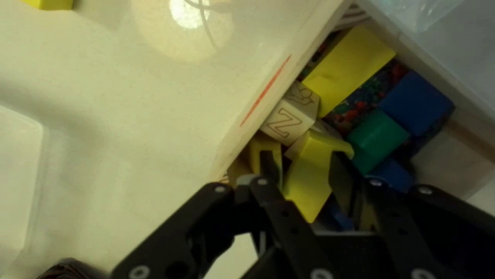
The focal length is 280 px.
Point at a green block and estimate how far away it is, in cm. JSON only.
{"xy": [375, 139], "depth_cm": 17.9}
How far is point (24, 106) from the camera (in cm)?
22.1
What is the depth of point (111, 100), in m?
0.216
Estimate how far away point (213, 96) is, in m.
0.210
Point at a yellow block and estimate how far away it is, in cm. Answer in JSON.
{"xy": [315, 170], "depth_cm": 17.1}
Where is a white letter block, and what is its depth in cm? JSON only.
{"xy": [288, 120], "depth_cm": 16.7}
